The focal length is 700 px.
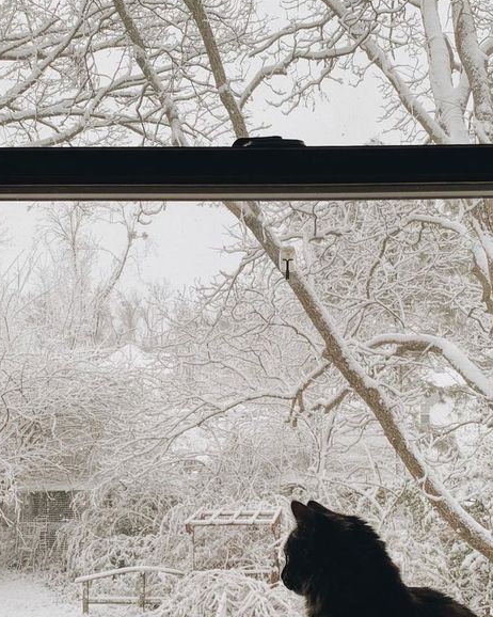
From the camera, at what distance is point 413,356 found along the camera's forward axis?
1.12 m

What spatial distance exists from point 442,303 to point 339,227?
8.2 inches

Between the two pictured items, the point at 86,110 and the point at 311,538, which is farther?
the point at 86,110

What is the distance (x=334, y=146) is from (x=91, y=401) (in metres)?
0.56

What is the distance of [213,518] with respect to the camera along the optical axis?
1.11 m

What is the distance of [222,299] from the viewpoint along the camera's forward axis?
45.2 inches

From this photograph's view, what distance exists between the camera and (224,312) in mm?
1146

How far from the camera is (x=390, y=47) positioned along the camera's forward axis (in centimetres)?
116

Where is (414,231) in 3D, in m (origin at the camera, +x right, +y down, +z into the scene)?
(0.27, -0.13, 1.14)

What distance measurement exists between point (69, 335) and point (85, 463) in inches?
8.2

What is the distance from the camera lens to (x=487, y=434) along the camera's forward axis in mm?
1095

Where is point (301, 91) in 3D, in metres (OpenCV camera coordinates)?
(0.09, -0.35, 1.17)

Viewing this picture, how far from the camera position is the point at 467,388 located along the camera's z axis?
3.64 ft

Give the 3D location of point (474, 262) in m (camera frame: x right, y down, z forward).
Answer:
(0.37, -0.07, 1.13)

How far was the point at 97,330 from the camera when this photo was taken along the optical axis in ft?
3.75

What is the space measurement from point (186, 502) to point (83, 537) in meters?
0.17

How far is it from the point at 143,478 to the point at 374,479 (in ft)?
1.22

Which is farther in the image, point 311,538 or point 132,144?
point 132,144

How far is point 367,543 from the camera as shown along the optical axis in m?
1.00

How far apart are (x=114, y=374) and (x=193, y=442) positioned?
6.7 inches
